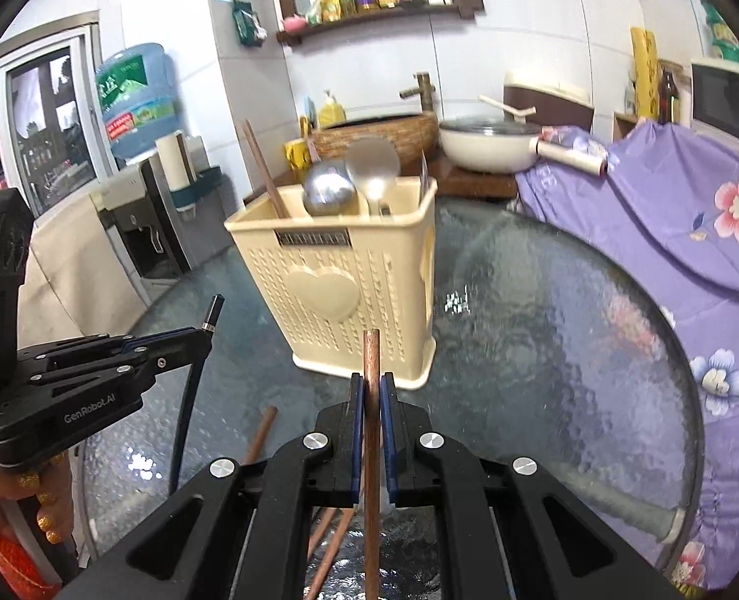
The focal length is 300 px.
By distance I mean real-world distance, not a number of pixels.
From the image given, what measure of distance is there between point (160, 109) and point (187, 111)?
4.94 inches

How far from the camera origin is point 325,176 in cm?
22.0

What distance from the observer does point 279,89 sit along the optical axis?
37.05 inches

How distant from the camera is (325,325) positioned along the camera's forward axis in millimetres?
237

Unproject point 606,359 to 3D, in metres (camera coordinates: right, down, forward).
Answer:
(0.234, 0.058, 0.228)

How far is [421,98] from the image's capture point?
2.845ft

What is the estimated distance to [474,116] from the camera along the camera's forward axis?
719 millimetres

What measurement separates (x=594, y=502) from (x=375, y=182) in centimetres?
27.8

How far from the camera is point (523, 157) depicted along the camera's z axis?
23.85 inches

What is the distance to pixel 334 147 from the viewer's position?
2.432 ft

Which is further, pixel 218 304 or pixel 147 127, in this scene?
pixel 147 127

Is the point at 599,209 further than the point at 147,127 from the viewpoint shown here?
No

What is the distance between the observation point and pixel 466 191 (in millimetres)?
679

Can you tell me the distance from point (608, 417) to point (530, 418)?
77mm

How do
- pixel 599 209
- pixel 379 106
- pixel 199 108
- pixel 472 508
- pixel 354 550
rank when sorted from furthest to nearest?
1. pixel 379 106
2. pixel 199 108
3. pixel 599 209
4. pixel 354 550
5. pixel 472 508

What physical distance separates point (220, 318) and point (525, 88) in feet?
3.102

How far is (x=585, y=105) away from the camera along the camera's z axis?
592 mm

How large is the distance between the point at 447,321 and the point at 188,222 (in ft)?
2.921

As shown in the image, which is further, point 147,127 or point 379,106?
point 379,106

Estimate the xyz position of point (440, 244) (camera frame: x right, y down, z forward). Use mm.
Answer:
(107, -84, 441)

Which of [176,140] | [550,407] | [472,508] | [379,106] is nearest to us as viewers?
[472,508]

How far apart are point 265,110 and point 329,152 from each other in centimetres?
40.4

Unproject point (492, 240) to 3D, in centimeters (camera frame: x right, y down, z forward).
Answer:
(18.5, -9.0, 42.7)
